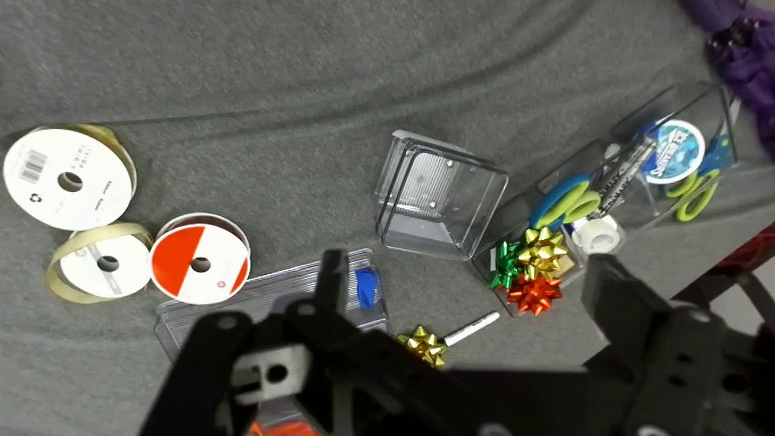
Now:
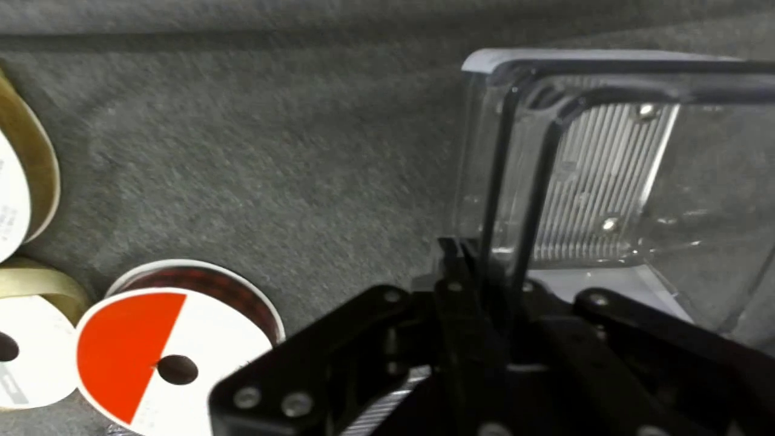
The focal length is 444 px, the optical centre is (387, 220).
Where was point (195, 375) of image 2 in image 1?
[209, 267]
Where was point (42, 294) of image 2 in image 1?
[132, 234]
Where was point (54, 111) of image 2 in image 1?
[135, 149]
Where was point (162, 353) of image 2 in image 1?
[193, 257]
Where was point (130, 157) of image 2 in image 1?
[170, 166]
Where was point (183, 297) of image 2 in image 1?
[203, 227]
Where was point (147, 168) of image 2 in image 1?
[179, 170]
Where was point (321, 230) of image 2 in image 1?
[263, 192]
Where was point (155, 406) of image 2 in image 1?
[190, 285]
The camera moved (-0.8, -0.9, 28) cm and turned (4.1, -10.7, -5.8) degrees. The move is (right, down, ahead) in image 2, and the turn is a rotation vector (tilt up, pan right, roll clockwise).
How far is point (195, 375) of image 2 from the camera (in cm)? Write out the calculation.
Same point in image 1: (209, 267)
Lens distortion: small
With the camera's turn undone = (209, 267) rotated by (-4.1, 10.7, 5.8) degrees = (293, 283)
Shift in x = 293 - 195 = 98 px
Pixels from centre = 293 - 387 = -94 px
Depth = (focal length * move right - pixels from centre * move ahead) / shift = (444 * (-0.8) - (-94) * 28) / 98 = (-355.2 - (-2632)) / 98 = 2276.8 / 98 = 23.2 cm
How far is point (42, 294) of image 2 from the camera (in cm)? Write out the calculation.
Same point in image 1: (132, 234)
Lens distortion: small
With the camera's turn undone = (132, 234) rotated by (-4.1, 10.7, 5.8) degrees = (230, 244)
Shift in x = 230 - 42 = 188 px
Pixels from centre = 230 - 387 = -157 px
Depth = (focal length * move right - pixels from centre * move ahead) / shift = (444 * (-0.8) - (-157) * 28) / 188 = (-355.2 - (-4396)) / 188 = 4040.8 / 188 = 21.5 cm
